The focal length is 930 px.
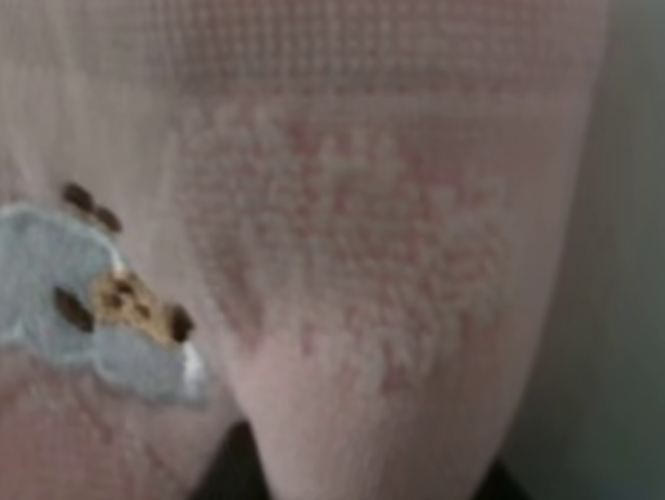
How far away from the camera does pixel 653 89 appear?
112 mm

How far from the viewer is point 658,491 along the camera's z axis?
0.12 metres

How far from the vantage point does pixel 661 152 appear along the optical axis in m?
0.11

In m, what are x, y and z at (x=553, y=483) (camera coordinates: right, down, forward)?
(0.030, 0.032, 0.131)

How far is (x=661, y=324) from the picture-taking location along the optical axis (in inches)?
4.64

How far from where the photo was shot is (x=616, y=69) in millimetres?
114

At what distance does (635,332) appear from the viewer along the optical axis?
120mm

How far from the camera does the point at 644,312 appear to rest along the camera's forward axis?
0.12m

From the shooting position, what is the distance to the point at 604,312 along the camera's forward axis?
12.2 centimetres

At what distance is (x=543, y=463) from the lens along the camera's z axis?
0.430 feet
